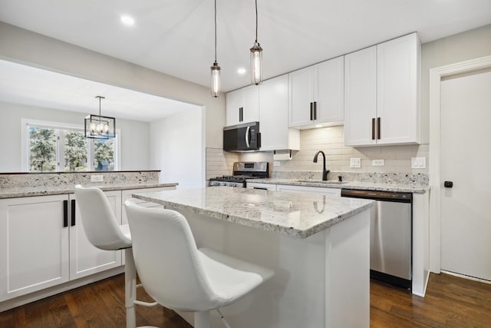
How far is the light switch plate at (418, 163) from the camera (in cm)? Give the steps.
Edges: (411, 163), (426, 163)
Physical size ≈ 16.0 cm
Size in pixels = 426 - 411 = 15 px
Focal length ≈ 240 px
Distance from the camera = focal length · physical size / size in pixels = 240 · 16.0 / 15 = 256.0 cm
